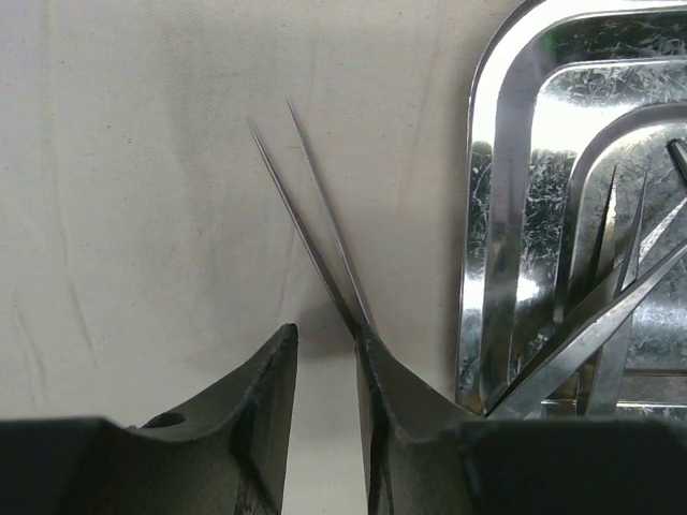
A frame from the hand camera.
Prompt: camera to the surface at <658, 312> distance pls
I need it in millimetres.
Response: Roughly 143 millimetres.

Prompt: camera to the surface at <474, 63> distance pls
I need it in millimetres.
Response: Roughly 126 millimetres.

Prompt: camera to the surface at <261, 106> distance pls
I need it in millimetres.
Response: Roughly 135 millimetres.

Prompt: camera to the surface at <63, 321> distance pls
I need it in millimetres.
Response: Roughly 168 millimetres.

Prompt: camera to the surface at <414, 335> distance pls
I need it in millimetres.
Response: Roughly 155 millimetres.

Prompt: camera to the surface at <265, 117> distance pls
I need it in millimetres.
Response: Roughly 136 millimetres.

